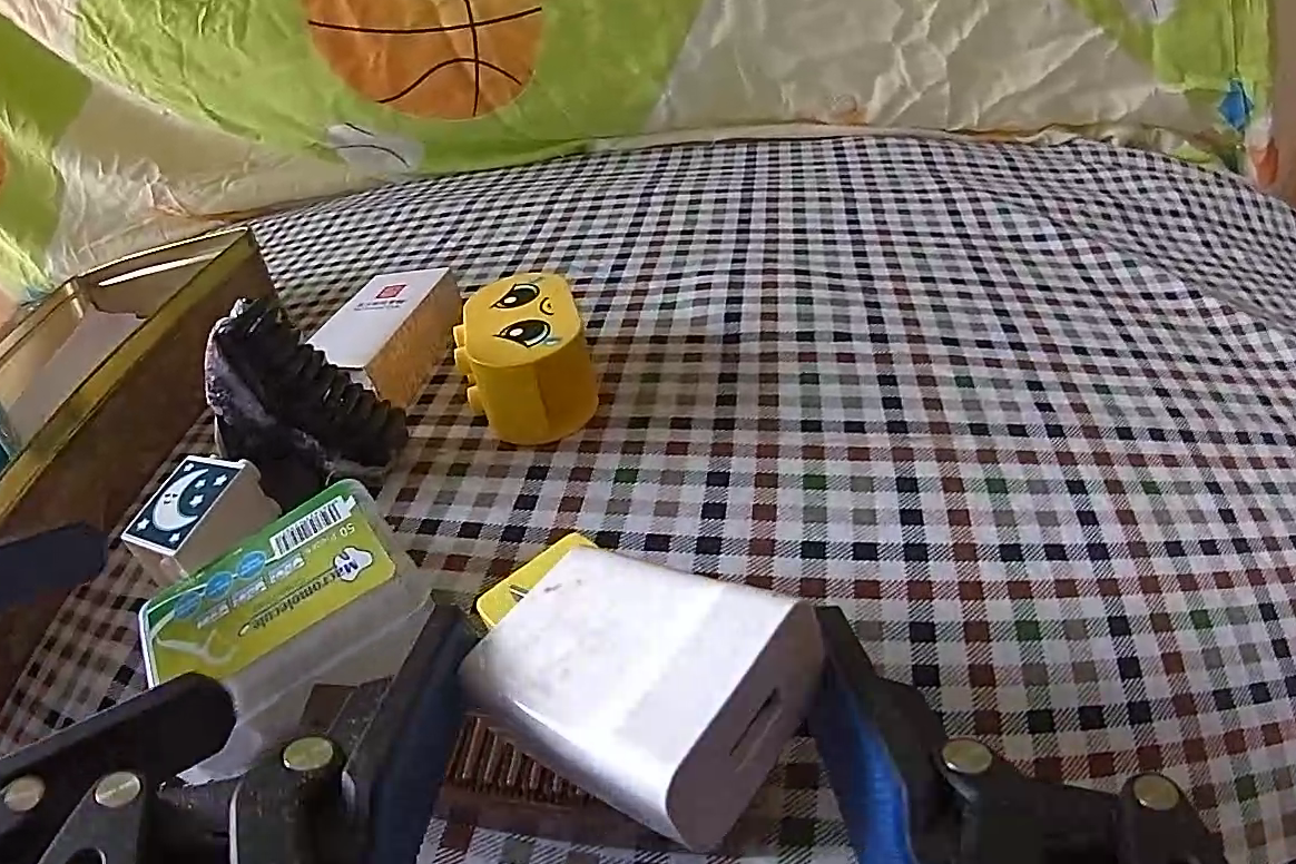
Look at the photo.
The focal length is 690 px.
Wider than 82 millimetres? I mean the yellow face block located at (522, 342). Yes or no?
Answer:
no
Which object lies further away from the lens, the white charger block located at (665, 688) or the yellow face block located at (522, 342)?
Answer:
the yellow face block
